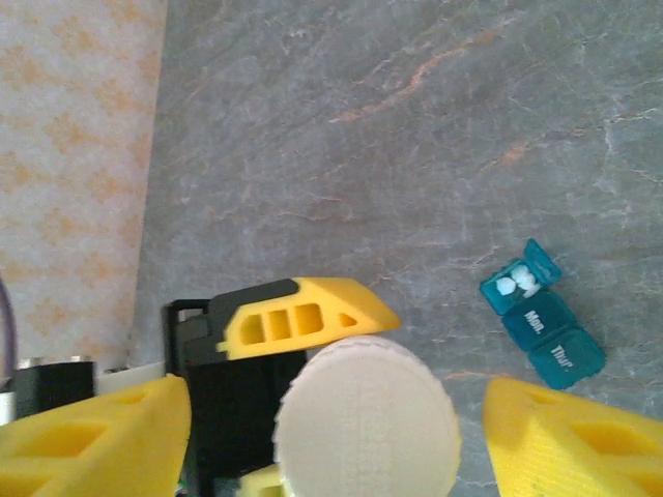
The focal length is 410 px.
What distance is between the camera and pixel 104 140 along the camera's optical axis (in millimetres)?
649

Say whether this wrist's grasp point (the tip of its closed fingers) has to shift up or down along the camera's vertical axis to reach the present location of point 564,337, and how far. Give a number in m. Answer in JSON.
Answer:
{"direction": "down", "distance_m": 0.025}

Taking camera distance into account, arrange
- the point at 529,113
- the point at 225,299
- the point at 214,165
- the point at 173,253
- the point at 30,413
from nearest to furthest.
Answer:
1. the point at 30,413
2. the point at 225,299
3. the point at 529,113
4. the point at 214,165
5. the point at 173,253

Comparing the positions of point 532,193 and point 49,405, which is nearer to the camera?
point 49,405

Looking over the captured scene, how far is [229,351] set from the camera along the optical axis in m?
0.15

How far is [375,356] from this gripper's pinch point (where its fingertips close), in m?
0.01

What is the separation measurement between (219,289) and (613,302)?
418mm

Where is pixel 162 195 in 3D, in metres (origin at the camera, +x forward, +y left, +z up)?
(0.608, 0.261, 0.075)

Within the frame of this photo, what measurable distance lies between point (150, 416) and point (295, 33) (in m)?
0.46

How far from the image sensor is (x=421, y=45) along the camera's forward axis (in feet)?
1.17

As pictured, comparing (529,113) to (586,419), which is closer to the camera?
(586,419)

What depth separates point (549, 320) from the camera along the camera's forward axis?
0.880ft

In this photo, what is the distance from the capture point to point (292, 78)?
0.45 m

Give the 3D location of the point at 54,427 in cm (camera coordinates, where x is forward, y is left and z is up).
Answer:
(6.9, 4.9, -3.1)

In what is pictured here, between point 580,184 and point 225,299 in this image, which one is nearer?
point 225,299

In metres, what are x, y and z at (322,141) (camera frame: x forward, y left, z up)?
(0.421, 0.013, 0.108)

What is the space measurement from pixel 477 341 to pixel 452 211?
106mm

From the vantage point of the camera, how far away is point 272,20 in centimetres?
47.2

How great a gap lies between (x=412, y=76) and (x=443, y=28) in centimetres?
4.5

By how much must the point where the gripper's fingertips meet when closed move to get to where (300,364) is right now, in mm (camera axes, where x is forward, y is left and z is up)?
(105, 17, -24)

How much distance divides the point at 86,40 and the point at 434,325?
2.146ft

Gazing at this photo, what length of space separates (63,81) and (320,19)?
0.42m

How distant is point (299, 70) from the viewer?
443 millimetres

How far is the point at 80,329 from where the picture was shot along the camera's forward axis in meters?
0.67

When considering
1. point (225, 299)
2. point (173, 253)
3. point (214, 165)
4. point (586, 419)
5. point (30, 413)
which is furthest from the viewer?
point (173, 253)

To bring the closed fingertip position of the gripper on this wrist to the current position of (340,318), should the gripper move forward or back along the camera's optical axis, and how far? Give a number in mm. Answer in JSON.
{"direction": "forward", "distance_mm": 48}

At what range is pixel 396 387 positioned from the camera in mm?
88
